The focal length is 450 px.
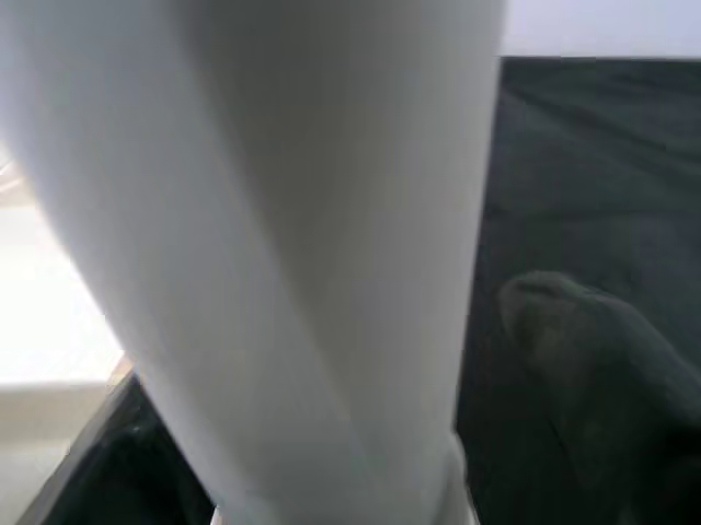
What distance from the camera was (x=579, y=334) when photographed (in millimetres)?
73

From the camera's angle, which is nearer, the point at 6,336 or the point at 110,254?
the point at 110,254

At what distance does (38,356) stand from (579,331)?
237mm

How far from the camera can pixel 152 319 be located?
0.061m

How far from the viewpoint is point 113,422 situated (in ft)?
0.199

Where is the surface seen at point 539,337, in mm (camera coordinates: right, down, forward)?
(34, 15, 80)

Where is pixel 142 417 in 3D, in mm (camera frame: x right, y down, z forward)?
(-29, 23, 62)

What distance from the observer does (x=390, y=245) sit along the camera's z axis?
0.187 feet

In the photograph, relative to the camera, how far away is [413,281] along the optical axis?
0.200ft

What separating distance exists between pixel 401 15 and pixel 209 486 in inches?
2.76

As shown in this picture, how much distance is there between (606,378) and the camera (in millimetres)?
67

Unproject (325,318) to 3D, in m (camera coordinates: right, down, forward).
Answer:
(-0.003, 0.008, 0.059)

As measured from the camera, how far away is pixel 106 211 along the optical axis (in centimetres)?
5.2

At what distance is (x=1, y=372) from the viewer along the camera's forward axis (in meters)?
0.206

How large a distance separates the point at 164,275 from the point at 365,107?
32 mm

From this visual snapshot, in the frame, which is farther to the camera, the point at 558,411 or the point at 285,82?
the point at 558,411

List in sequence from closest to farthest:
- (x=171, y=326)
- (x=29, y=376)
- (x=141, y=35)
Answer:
(x=141, y=35) → (x=171, y=326) → (x=29, y=376)

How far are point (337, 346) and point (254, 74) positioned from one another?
0.035m

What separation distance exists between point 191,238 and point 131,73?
0.019 m

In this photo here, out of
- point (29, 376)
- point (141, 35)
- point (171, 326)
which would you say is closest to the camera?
point (141, 35)

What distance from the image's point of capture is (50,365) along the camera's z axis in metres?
0.208

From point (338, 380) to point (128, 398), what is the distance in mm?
31
